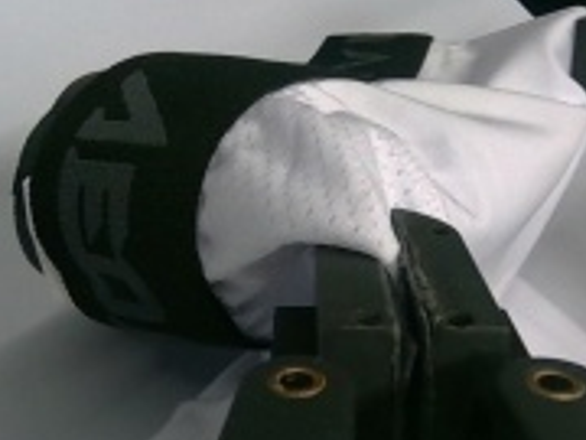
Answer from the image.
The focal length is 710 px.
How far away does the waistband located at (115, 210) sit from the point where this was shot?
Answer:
Estimated at 12.4 cm.
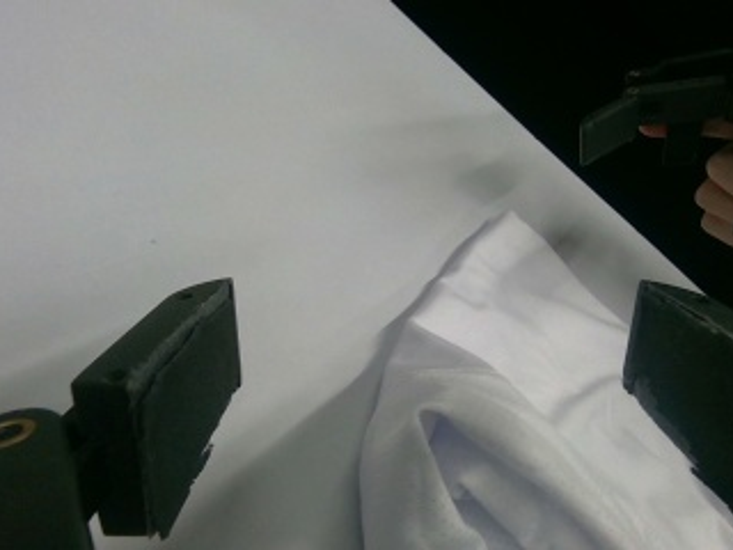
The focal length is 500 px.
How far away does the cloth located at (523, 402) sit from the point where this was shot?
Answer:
Estimated at 13.6 cm.
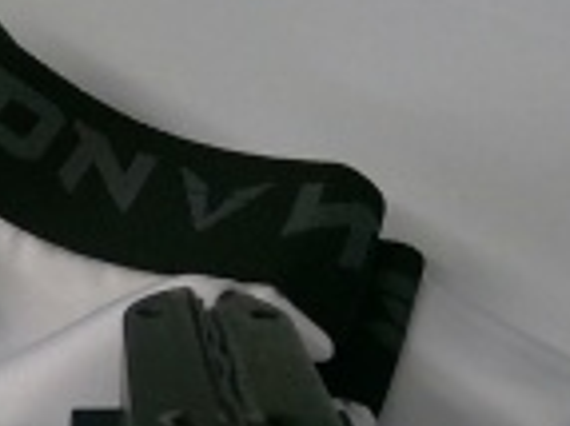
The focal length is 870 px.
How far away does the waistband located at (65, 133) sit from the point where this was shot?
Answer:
Estimated at 15.8 cm.
